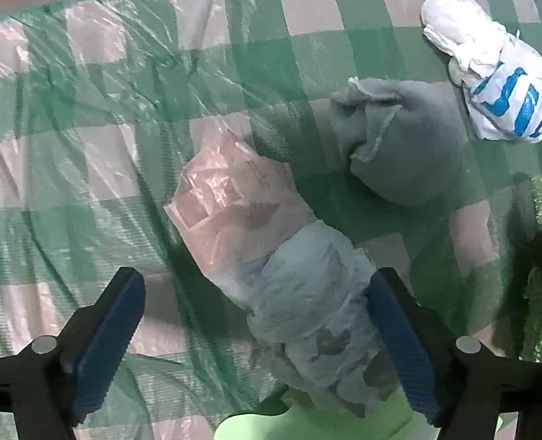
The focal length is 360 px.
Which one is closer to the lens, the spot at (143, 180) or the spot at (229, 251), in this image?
The spot at (229, 251) is the nearer one.

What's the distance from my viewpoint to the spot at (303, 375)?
About 11.4 cm.

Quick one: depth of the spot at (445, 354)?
The depth is 7.5 cm.

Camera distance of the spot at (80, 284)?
The camera is 13.7 cm from the spot at (80, 284).

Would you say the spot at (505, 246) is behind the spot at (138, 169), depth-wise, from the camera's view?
Yes

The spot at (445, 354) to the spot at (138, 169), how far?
13.4 cm or so.

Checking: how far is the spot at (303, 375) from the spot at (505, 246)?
They're about 14.0 cm apart.

